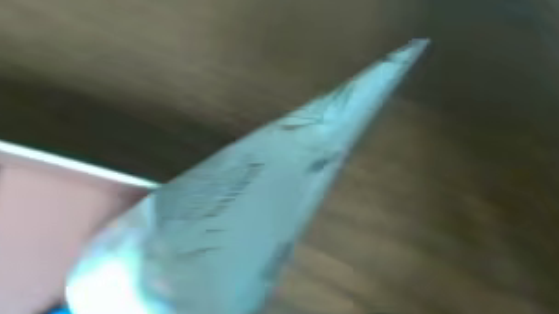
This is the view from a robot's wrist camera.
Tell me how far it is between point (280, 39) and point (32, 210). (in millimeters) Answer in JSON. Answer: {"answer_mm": 165}
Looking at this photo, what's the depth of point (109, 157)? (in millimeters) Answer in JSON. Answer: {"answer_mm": 311}
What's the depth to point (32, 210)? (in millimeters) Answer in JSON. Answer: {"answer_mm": 296}
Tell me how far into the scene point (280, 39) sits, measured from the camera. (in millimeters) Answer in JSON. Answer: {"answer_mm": 339}
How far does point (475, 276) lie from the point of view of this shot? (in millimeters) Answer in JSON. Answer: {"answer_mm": 338}
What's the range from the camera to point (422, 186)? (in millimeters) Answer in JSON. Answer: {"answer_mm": 341}
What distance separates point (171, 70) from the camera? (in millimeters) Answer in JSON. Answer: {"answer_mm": 325}
